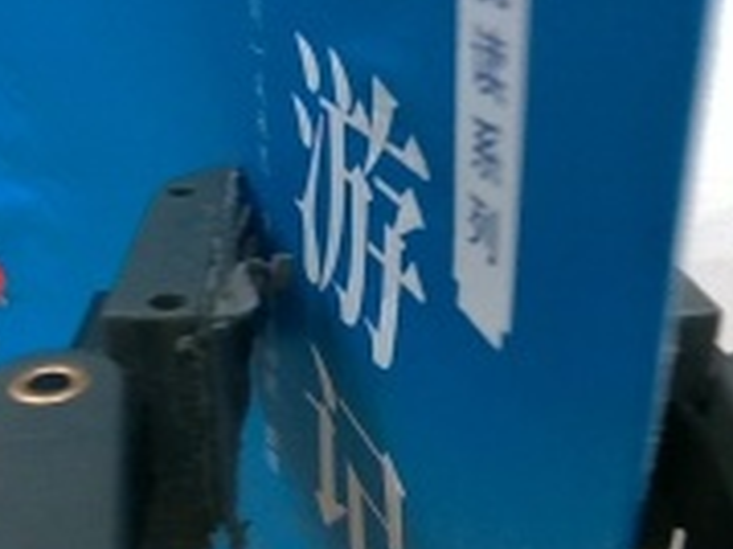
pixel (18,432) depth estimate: 0.07 meters
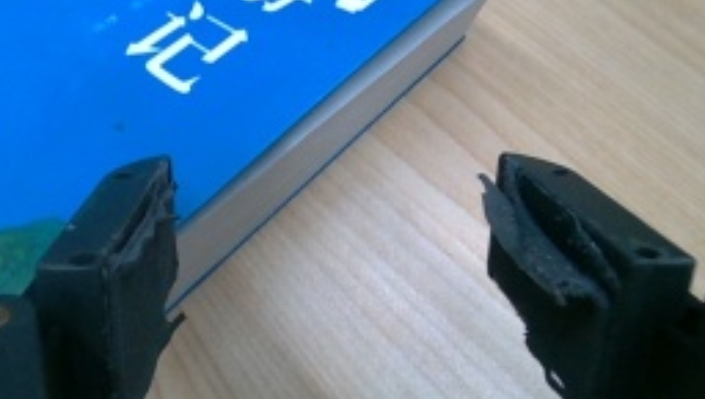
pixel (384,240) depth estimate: 0.17 meters
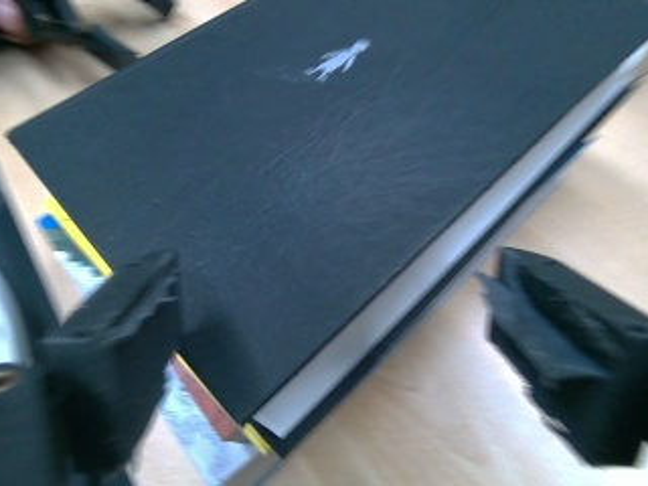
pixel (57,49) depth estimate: 0.37 meters
